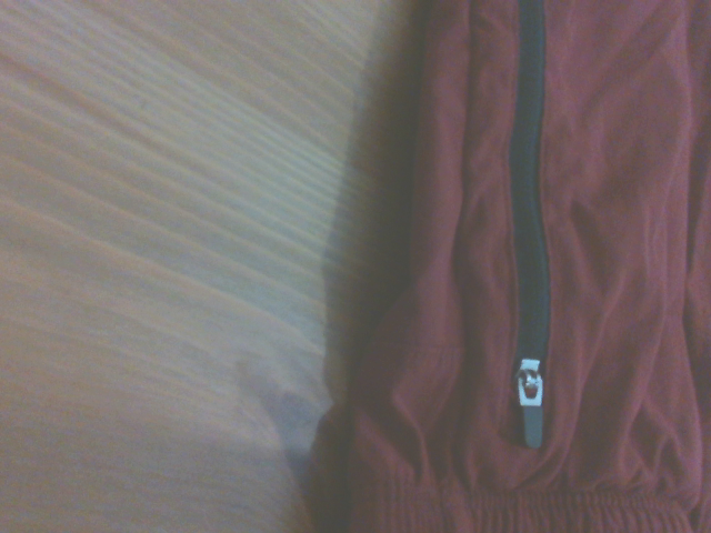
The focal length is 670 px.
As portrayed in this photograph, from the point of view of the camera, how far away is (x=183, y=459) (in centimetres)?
13.1

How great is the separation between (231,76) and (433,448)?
0.095 metres

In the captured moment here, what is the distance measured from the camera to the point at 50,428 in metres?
0.116

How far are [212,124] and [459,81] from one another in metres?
0.070

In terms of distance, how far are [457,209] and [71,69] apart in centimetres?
9.1

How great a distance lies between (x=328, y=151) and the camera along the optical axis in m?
0.162

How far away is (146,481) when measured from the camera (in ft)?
0.413

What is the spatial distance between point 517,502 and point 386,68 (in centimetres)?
11.5

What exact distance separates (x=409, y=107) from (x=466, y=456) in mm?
92

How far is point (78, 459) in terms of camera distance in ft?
0.389

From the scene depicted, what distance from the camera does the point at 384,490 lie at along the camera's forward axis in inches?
5.82

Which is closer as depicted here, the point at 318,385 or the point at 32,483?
the point at 32,483

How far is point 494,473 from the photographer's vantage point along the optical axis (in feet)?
0.523

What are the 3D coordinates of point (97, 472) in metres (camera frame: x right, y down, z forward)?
(-0.045, 0.035, 0.120)

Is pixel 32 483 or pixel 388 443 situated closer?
pixel 32 483

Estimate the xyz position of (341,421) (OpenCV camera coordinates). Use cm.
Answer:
(-0.2, 3.5, 15.8)

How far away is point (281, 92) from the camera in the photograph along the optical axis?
15.5 centimetres

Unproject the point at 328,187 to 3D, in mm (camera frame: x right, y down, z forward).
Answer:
(-6, -21, 161)

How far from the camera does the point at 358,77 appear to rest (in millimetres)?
171

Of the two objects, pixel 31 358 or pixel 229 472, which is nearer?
pixel 31 358

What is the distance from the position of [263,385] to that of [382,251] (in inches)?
1.89
